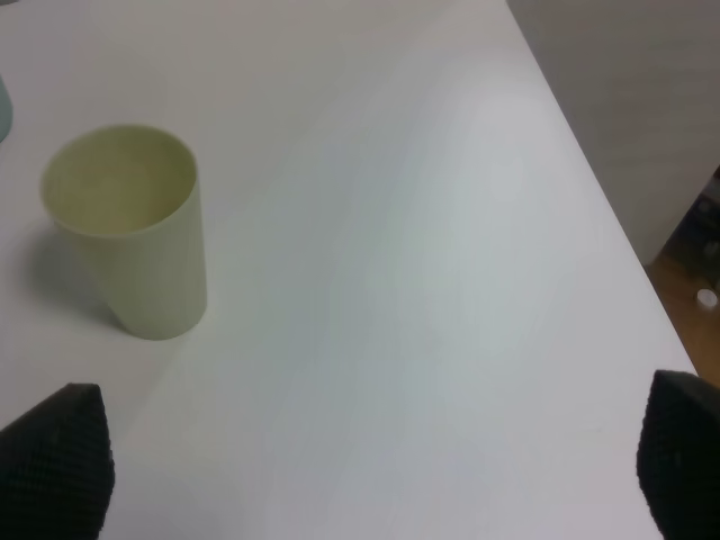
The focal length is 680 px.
**Question:** Depth of pixel column 390, row 345 from the viewer?
a: 0.116 m
b: 0.216 m
c: 0.063 m
d: 0.401 m
**Answer:** d

**Question:** Hey, which is nearer the camera, pixel column 424, row 104 or pixel column 641, row 118?
a: pixel column 424, row 104
b: pixel column 641, row 118
**Answer:** a

**Question:** Please estimate how far pixel column 246, row 53 lies from pixel column 390, row 345.
a: 0.293 m
b: 0.150 m
**Answer:** a

**Question:** Could you estimate how far pixel column 303, row 296 is from the camera?
a: 0.667 m
b: 0.416 m
**Answer:** b

**Question:** For pixel column 246, row 53 and pixel column 523, row 215, how much farther from the camera is the first?
a: 0.057 m
b: 0.120 m
c: 0.083 m
d: 0.173 m
**Answer:** c

**Question:** please estimate depth for pixel column 539, row 190
a: 0.493 m
b: 0.862 m
**Answer:** a

